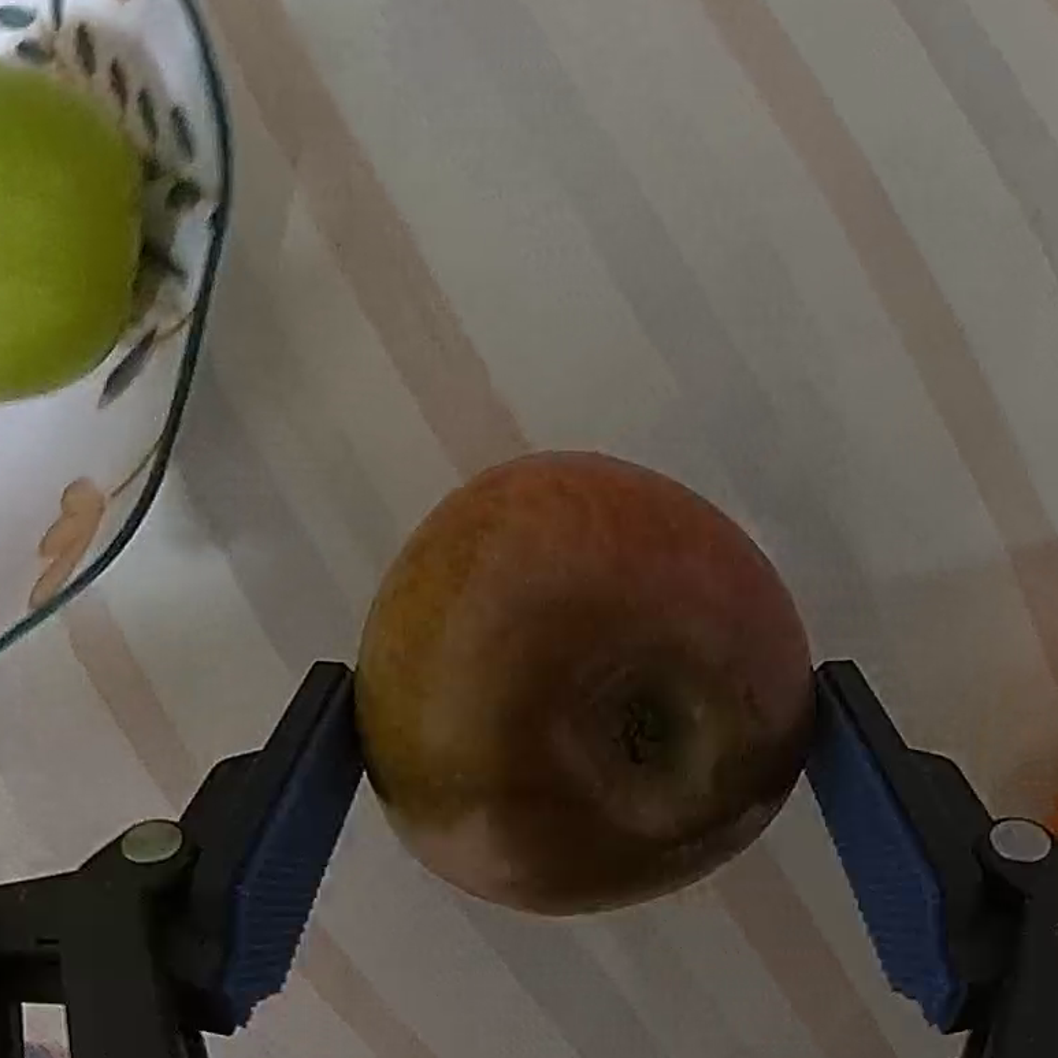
- Grasp planning: width of the brown apple at [585, 706]? Round it. Don't use digits.
- Six centimetres.
